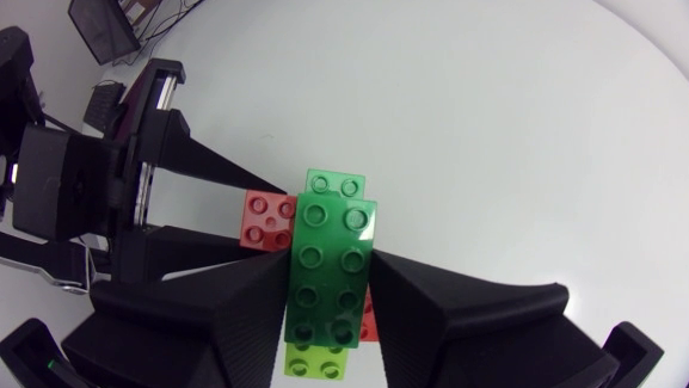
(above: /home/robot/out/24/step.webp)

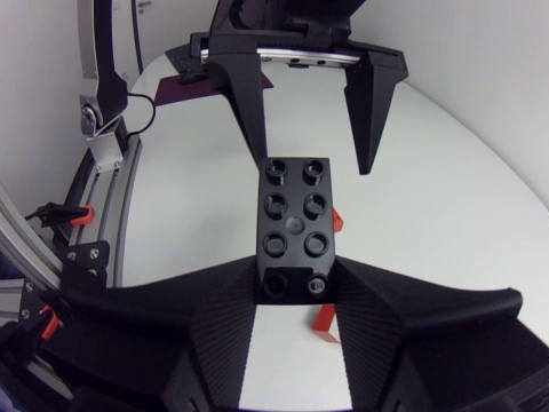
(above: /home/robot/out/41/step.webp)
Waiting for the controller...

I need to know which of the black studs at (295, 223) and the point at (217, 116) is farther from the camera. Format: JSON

{"answer": "point at (217, 116)"}

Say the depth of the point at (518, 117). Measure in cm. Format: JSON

{"answer_cm": 42}

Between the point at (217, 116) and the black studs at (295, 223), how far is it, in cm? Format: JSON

{"answer_cm": 53}

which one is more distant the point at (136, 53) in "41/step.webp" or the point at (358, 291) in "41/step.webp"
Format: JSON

{"answer": "point at (136, 53) in \"41/step.webp\""}

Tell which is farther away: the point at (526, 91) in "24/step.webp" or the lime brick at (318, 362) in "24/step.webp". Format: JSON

{"answer": "point at (526, 91) in \"24/step.webp\""}

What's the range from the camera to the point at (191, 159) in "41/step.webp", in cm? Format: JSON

{"answer_cm": 46}

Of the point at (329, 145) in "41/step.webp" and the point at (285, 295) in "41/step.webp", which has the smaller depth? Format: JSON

{"answer": "point at (285, 295) in \"41/step.webp\""}

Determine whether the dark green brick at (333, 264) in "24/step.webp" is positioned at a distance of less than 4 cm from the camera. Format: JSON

{"answer": false}

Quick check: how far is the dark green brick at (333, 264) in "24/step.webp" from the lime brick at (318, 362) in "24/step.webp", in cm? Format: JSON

{"answer_cm": 6}

